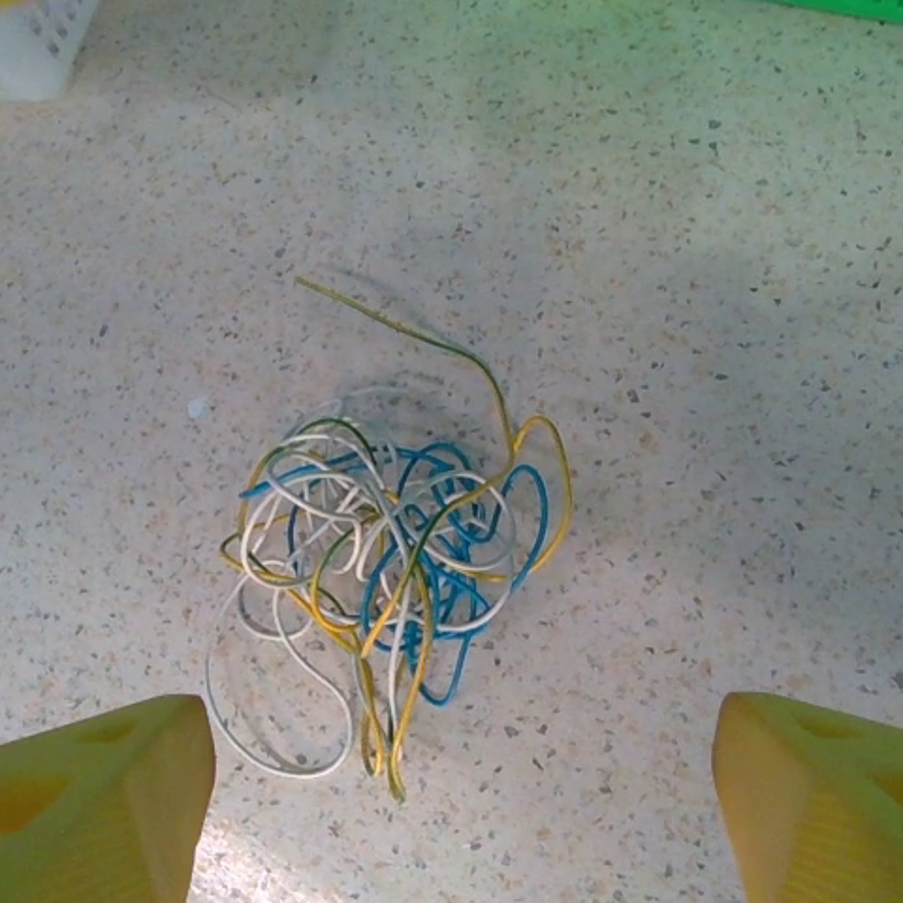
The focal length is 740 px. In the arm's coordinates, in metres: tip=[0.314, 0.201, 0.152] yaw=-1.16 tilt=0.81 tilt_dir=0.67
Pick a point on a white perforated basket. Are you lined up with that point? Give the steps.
White perforated basket: at (10, 55)
Where the gripper would land if it went straight down: (578, 711)
Error right in the picture ≈ -0.228 m
Error up in the picture ≈ 0.274 m
Picture right, in the arm's axes = (cos(yaw), sin(yaw)) = (cos(-1.16), sin(-1.16)) = (0.399, -0.917)
Picture up, in the arm's axes = (-sin(yaw), cos(yaw)) = (0.917, 0.399)
Move = error right * picture right + error up * picture up = -0.228 * (0.399, -0.917) + 0.274 * (0.917, 0.399) = (0.160, 0.318) m
Target = tip + move = (0.314, 0.201) + (0.160, 0.318) = (0.474, 0.519) m
Distance to move = sqrt(0.160^2 + 0.318^2) = 0.356 m
Lined up (within 0.02 m)? 0.356 >= 0.02, so no
